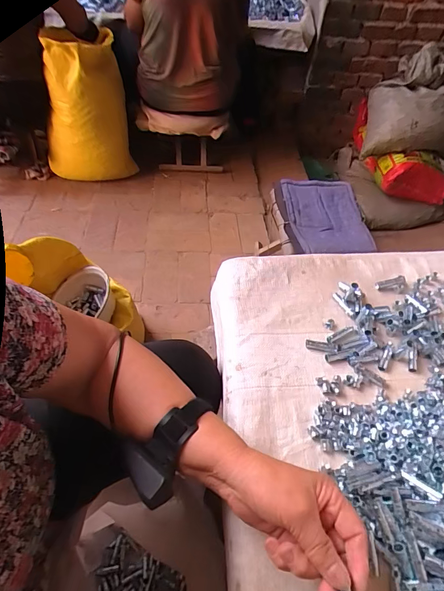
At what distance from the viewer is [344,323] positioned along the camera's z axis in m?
0.531

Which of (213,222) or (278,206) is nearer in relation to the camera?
(278,206)

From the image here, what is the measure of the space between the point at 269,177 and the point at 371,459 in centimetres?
143.5

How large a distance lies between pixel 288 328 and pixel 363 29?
196.7 cm

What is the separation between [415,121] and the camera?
168.8 centimetres

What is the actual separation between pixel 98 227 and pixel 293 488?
1.244 metres

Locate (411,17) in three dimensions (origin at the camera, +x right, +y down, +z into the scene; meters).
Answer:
(0.965, -1.416, 1.801)

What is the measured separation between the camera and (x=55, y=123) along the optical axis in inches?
50.42

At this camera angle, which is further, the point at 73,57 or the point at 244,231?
the point at 244,231

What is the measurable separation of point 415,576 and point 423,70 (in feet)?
7.244

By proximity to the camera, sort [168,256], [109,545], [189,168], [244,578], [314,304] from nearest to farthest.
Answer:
[244,578]
[314,304]
[109,545]
[168,256]
[189,168]

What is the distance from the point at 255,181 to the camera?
1647 mm

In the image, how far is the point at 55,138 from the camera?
4.373 feet

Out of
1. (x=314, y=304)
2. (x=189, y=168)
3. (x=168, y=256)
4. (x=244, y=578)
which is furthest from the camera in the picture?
(x=189, y=168)

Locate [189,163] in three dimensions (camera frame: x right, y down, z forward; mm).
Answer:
(-145, -590, 1573)

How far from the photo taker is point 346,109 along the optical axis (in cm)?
194.0

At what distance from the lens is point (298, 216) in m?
1.029

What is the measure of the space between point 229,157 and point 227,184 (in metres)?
0.117

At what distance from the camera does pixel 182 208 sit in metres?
1.464

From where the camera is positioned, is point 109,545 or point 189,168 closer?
point 109,545

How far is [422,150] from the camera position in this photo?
69.88 inches

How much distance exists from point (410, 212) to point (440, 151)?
38.1 centimetres

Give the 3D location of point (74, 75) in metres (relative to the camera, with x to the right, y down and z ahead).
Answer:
(-0.464, -0.690, 1.109)
